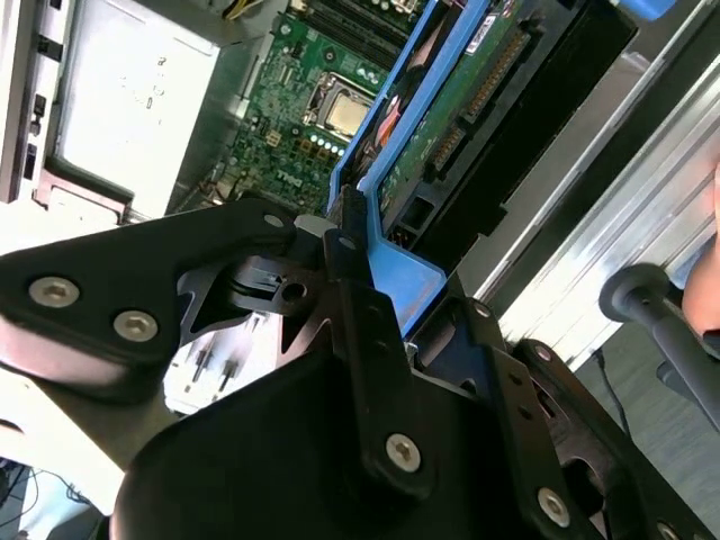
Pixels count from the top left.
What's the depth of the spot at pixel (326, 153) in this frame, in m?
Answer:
I'd estimate 0.43 m.
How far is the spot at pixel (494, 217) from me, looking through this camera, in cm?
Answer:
I'd estimate 14 cm.
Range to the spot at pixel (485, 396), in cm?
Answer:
About 9 cm from the camera.
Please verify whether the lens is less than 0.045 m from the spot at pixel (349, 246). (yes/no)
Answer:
No.
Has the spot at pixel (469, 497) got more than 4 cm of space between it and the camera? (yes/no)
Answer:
Yes.
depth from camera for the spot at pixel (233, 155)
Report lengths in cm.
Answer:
I'd estimate 44 cm.
